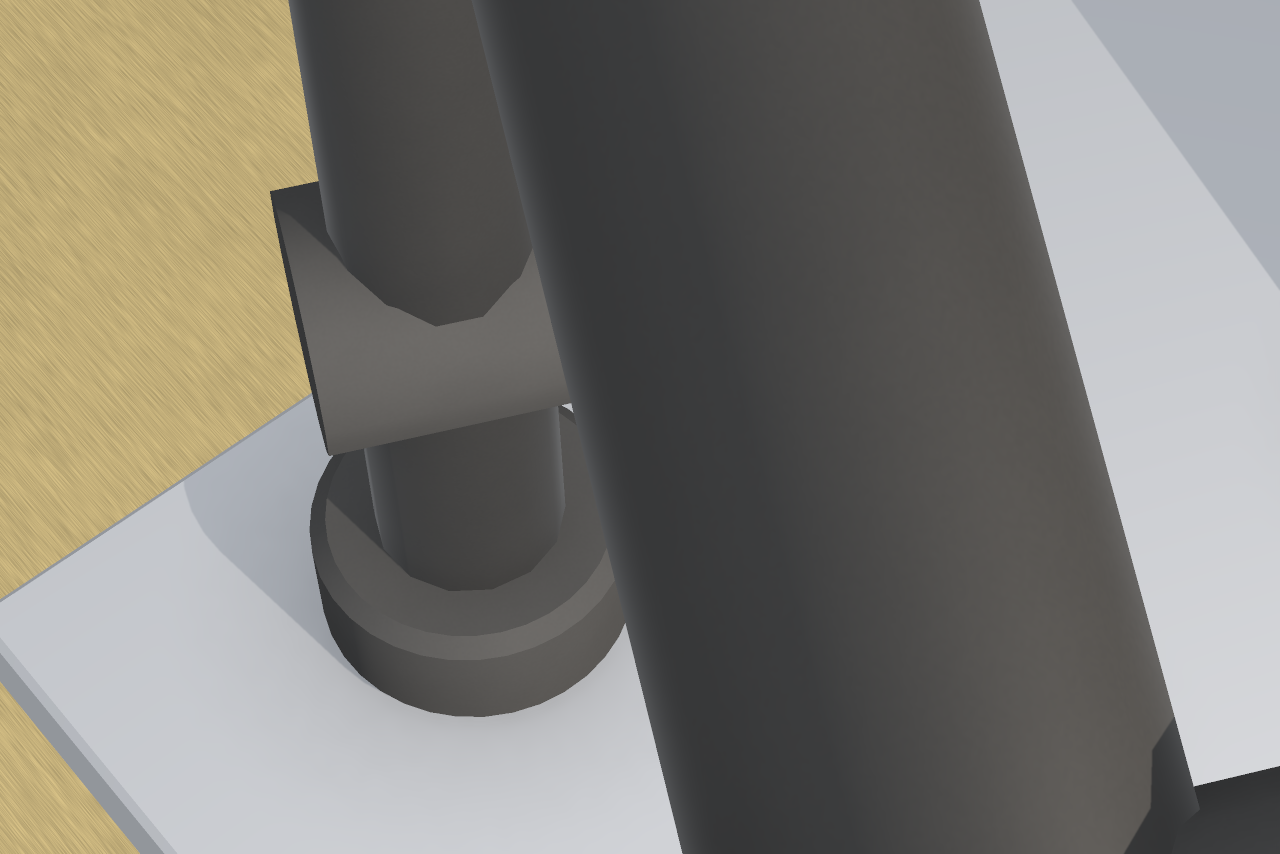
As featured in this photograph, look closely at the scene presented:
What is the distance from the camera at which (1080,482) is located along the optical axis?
27.9cm

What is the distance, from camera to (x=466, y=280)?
0.665 m

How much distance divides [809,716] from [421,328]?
412 mm

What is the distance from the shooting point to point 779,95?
0.276 m

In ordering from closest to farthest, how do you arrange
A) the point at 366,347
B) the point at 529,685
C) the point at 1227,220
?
the point at 366,347
the point at 529,685
the point at 1227,220

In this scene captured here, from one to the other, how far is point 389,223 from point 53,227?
136.2cm

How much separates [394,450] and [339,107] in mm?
114

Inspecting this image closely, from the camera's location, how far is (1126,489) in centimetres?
81.6

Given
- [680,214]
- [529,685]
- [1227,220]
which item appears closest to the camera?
[680,214]

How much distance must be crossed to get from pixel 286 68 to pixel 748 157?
178.8 centimetres

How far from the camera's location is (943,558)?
270 mm

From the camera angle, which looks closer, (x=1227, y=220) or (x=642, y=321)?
(x=642, y=321)

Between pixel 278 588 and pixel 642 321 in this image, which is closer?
pixel 642 321

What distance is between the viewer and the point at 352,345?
0.673 m

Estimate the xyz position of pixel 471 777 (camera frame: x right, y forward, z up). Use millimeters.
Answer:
(-39, 777, -81)

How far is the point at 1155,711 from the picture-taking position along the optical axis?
0.278m

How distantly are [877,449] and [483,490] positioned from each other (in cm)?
46.1

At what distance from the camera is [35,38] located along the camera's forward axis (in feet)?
6.743

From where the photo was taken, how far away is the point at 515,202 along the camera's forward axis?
0.657m

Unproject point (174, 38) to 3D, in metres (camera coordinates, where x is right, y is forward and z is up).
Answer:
(-0.284, 2.053, 0.237)

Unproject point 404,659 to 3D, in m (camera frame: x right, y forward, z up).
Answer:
(-0.053, 0.764, -0.053)

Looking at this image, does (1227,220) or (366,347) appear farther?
(1227,220)
